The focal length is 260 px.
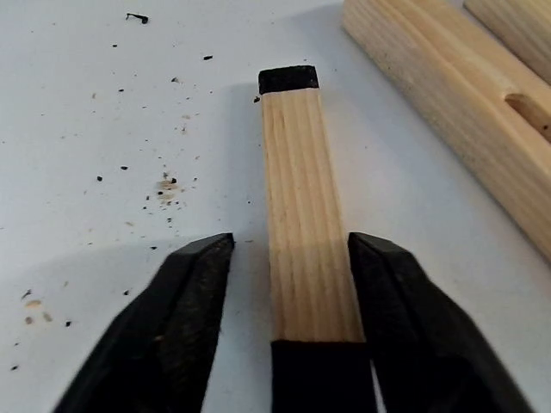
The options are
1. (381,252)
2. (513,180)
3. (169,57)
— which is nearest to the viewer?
(381,252)

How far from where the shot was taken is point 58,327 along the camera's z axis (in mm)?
93

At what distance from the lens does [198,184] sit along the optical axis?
11.4cm

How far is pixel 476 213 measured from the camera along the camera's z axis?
10.5cm

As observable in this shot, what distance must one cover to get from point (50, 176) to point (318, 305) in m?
0.127

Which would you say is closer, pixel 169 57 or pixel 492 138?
pixel 492 138

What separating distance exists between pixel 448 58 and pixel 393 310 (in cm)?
11.1

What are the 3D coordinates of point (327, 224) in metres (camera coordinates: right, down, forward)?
(0.015, 0.001, 0.092)

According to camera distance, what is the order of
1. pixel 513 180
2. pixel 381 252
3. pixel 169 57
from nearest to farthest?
1. pixel 381 252
2. pixel 513 180
3. pixel 169 57

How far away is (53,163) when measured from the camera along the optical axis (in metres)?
0.117

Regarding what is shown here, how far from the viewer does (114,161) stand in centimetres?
11.8

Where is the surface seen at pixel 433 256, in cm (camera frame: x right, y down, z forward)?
(5.6, 1.3, 9.9)

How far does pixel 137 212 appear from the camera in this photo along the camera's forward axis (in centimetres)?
10.9

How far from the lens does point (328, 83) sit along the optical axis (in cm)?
13.3

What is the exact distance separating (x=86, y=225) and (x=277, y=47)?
0.128 meters

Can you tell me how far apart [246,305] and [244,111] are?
0.298ft

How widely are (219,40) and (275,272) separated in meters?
0.135

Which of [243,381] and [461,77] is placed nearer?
[243,381]

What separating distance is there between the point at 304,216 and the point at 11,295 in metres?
0.113

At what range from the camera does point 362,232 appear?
104mm

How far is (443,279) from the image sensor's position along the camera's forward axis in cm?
9.6

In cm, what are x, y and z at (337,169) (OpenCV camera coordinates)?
(2.3, -2.3, 11.4)

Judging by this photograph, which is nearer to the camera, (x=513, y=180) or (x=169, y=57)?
(x=513, y=180)
